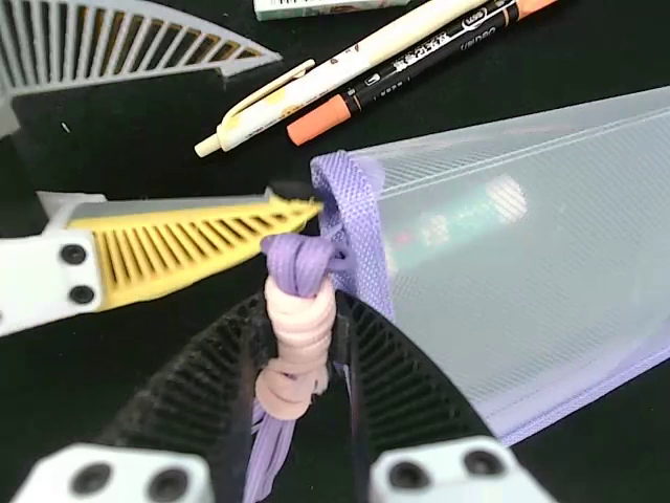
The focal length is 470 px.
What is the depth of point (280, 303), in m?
0.118
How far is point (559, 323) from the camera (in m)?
0.236
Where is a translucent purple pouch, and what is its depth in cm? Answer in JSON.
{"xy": [503, 253], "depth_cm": 22.4}
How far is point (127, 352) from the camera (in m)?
0.224
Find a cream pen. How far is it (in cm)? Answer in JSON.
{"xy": [347, 62], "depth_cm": 19.2}
